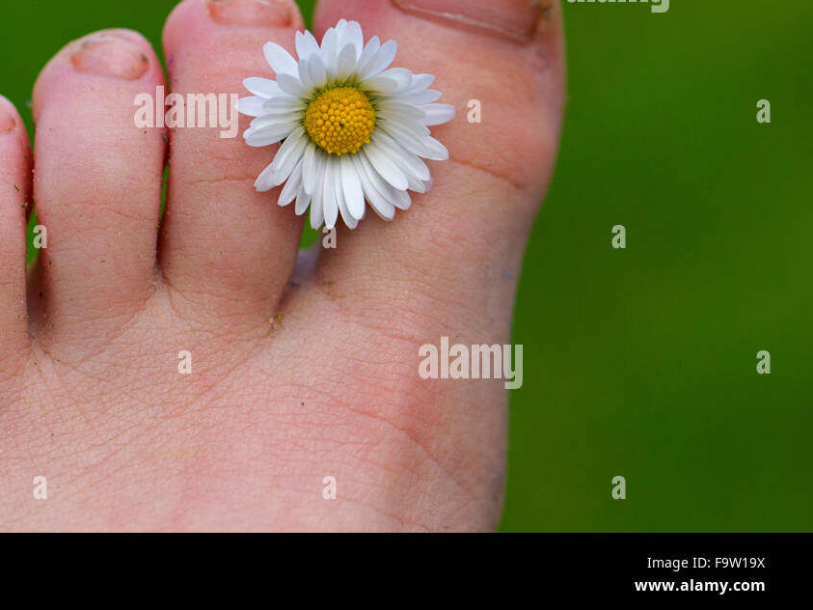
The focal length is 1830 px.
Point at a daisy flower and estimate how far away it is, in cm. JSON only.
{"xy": [343, 125], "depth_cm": 18.9}
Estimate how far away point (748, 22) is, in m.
0.27
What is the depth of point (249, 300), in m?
0.20
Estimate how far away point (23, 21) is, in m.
0.26
